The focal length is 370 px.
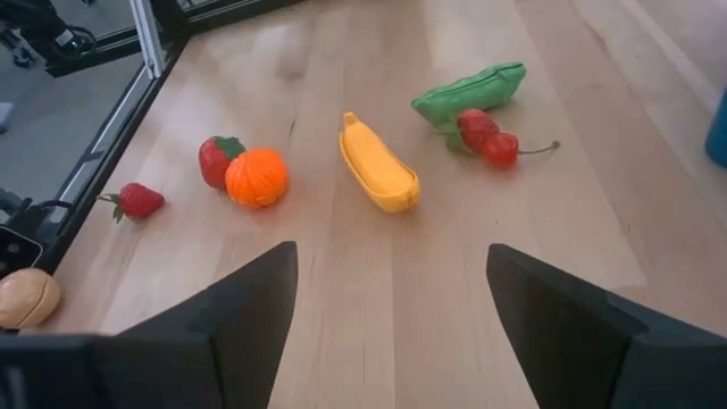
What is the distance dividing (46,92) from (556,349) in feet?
14.25

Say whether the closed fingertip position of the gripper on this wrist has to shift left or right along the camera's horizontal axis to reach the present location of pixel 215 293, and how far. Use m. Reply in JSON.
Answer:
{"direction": "left", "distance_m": 0.038}

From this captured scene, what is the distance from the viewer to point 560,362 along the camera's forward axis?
0.07m

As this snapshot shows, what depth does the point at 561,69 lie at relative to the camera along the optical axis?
317mm

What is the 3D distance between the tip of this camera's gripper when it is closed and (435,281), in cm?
13.6

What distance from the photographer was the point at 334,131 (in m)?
0.36

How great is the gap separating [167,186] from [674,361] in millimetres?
416

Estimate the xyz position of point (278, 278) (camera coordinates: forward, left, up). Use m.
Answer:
(0.078, 0.018, -0.016)

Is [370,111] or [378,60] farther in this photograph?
[378,60]

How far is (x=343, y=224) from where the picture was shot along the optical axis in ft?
0.94

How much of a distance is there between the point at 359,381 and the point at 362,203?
13.0 centimetres

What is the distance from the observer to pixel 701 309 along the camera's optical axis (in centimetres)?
18.7

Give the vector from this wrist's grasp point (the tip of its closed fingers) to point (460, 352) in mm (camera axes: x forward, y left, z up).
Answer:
(98, -44, -66)

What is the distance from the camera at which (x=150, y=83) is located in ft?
1.80

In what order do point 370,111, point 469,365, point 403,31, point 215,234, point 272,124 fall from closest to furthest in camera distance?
1. point 469,365
2. point 215,234
3. point 370,111
4. point 272,124
5. point 403,31

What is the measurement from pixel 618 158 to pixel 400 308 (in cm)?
18.1

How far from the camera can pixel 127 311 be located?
29.6 cm

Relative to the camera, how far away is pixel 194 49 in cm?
59.0

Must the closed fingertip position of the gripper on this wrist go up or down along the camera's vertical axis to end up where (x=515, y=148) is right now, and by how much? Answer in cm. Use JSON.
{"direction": "up", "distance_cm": 5.7}

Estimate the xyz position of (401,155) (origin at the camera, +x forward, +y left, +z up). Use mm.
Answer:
(313, -32, 41)

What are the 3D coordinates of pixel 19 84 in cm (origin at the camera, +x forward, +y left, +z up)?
(352.5, 330.5, 114.0)

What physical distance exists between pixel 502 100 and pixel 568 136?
59mm

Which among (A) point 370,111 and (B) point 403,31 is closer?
(A) point 370,111

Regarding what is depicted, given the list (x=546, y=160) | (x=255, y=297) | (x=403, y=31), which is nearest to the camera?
(x=255, y=297)

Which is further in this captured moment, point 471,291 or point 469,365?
point 471,291

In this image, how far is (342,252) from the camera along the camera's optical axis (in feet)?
0.89

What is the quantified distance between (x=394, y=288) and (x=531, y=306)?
6.37 inches
